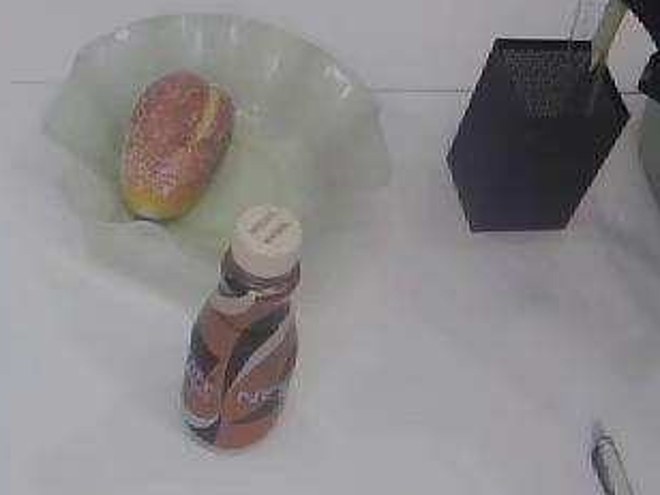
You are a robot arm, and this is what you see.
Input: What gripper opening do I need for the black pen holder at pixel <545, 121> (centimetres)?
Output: 9.3 cm.
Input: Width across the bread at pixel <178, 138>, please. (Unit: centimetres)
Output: 6.0 cm.
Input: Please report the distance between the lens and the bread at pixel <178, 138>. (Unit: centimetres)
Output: 65.2 cm.
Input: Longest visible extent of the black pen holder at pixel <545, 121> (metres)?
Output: 0.131 m.
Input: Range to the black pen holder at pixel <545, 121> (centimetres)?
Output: 63.7 cm.
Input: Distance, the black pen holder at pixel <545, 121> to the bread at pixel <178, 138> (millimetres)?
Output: 223 mm.
